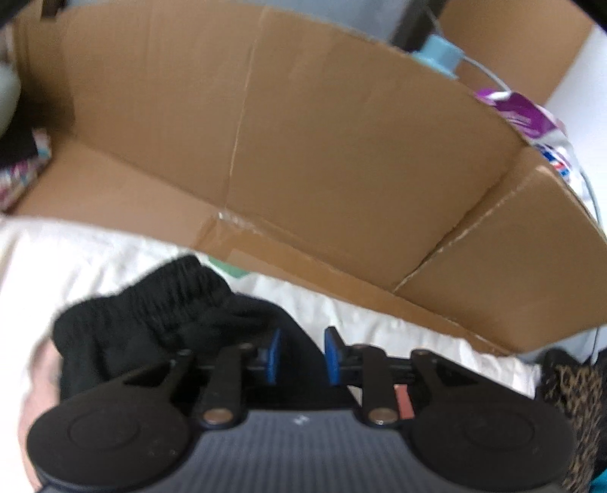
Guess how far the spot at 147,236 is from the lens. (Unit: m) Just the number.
0.251
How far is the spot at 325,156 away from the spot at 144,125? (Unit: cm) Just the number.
19.8
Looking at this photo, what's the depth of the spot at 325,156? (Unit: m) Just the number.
0.204
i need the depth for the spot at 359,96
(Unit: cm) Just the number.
15.8
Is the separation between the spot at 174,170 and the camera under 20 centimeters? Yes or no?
No
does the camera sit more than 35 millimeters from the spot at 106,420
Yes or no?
Yes
